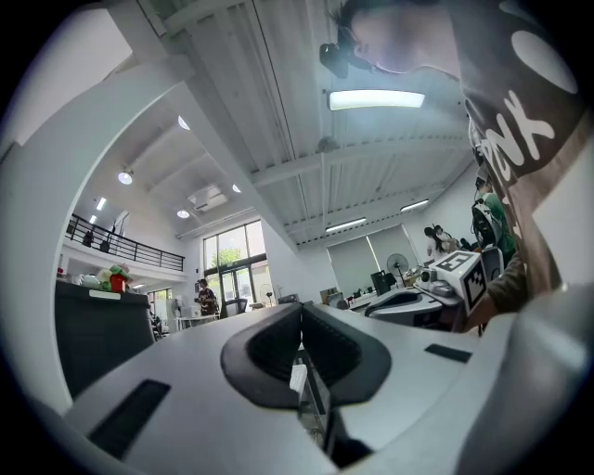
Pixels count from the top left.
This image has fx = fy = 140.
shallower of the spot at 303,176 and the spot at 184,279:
The spot at 303,176.
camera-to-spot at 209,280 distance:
5.4 metres.
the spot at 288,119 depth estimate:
1.3 metres.
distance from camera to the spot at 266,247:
5.6 metres.
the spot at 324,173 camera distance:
2.0 metres.
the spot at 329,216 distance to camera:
3.8 metres.
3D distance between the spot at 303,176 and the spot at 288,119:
1.0 metres.
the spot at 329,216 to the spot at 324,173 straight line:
1.9 metres.
